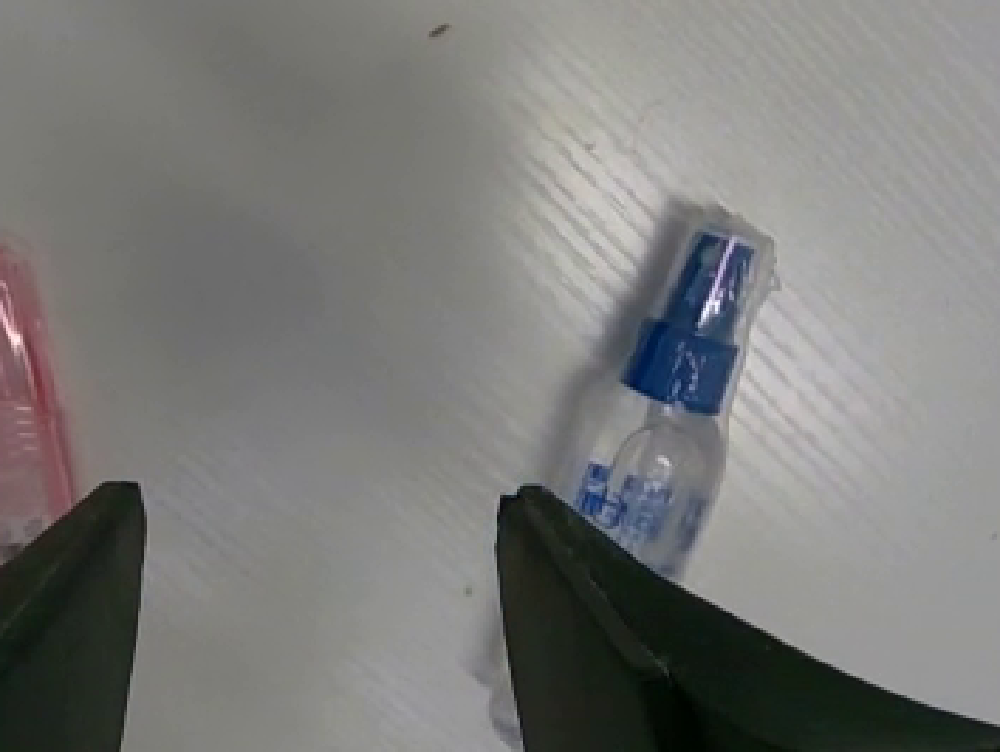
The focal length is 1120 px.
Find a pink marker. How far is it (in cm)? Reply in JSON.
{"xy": [9, 411], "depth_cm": 27.1}
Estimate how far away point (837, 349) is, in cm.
26.0
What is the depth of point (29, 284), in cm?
27.3
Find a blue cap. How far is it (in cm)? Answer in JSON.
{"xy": [687, 354], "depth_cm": 24.1}
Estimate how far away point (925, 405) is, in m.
0.261
